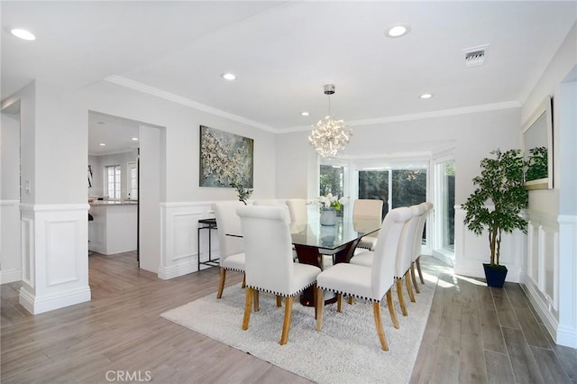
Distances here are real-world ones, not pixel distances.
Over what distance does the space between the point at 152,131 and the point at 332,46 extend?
9.22ft

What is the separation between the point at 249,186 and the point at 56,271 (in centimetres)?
297

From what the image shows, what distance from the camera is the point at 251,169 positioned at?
5.24m

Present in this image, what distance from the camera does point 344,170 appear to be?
5945 millimetres

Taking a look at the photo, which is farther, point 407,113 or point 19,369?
point 407,113

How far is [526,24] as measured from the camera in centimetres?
212

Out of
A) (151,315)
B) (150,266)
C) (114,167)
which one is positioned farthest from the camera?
(114,167)

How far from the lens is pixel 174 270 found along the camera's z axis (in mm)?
3898

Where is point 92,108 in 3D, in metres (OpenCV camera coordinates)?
(-2.10, -0.89, 3.09)

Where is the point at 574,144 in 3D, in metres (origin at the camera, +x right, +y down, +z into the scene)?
(2.25, -0.37, 2.26)

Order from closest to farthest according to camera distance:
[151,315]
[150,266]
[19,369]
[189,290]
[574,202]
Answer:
[19,369], [574,202], [151,315], [189,290], [150,266]

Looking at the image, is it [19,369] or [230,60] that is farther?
[230,60]

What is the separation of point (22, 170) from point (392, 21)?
373 cm

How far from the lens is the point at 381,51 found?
2549 mm

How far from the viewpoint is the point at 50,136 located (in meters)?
2.79

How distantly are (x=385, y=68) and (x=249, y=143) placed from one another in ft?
9.39

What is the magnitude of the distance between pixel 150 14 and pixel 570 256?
11.3 feet

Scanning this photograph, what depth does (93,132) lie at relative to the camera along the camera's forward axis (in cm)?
630

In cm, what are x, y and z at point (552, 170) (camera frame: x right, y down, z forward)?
(228, -18, 249)

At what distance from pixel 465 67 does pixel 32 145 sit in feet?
13.9

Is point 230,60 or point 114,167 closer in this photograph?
point 230,60

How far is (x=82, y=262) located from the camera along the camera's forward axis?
301cm

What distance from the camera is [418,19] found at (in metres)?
2.06
